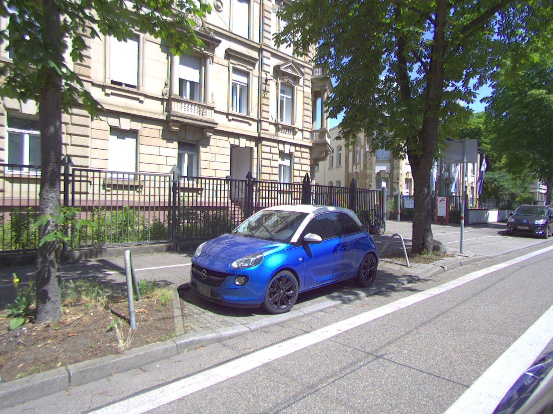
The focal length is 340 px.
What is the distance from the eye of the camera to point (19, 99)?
11.9 feet

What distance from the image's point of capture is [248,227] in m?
6.01

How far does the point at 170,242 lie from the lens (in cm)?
893

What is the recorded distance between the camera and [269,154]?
18855 millimetres

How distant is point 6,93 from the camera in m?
3.80

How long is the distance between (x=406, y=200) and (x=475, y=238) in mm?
10357

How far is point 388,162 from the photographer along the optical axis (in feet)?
97.6

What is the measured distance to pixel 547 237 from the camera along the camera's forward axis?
17.6 meters

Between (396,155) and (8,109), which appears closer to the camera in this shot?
(396,155)

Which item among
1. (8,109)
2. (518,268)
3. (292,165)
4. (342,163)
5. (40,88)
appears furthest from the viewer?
(342,163)

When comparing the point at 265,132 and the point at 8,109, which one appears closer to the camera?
the point at 8,109

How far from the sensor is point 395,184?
29.5 m

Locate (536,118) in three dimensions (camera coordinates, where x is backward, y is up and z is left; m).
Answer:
(-21.04, 5.06, -15.37)

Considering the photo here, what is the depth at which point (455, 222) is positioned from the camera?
24.5 m

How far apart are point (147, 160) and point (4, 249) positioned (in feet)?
23.3

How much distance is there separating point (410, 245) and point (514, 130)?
60.0 ft

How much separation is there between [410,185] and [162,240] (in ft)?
89.2

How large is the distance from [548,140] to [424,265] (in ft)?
62.3

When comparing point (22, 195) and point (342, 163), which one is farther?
point (342, 163)

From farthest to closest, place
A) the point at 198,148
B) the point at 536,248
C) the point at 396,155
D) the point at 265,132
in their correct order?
1. the point at 265,132
2. the point at 198,148
3. the point at 536,248
4. the point at 396,155

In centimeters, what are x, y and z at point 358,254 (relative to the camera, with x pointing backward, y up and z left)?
(-615, -80, -144)

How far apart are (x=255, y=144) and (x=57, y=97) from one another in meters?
15.1

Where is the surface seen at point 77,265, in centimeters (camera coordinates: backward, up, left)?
(-680, -114, 405)
